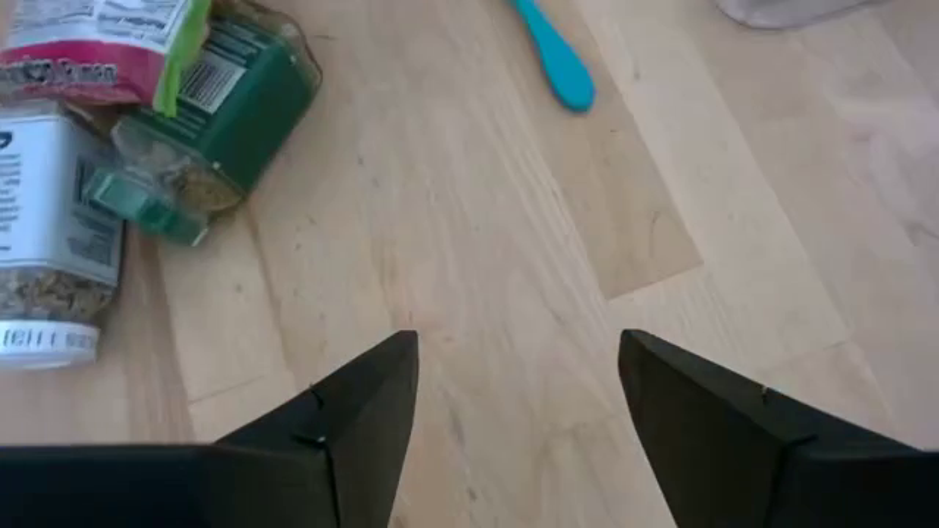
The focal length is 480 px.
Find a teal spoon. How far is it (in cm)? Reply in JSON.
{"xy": [553, 55], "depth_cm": 23.0}
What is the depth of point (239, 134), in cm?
20.0
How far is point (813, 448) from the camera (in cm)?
5.7
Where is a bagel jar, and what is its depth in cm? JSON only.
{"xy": [47, 233], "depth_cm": 18.0}
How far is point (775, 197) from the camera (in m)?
0.217
